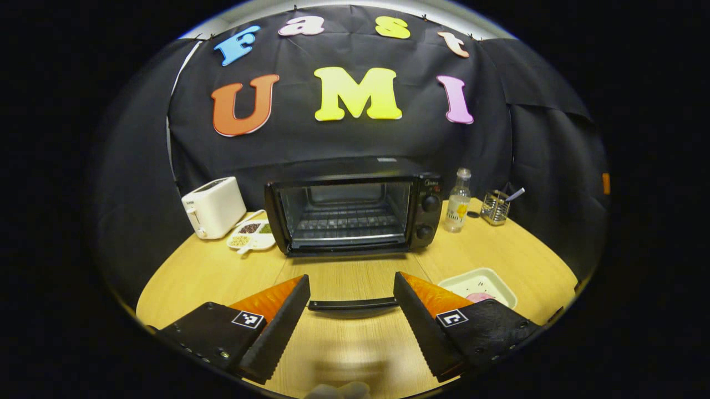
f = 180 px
**Question:** Need depth of the surface at [386, 156] from the camera.
**Answer:** 603 mm

**Question:** Which is nearer in depth, the surface at [331, 248] or the surface at [429, 150]?
**Answer:** the surface at [331, 248]

**Question:** camera to the surface at [314, 205] distance pls
**Answer:** 487 mm

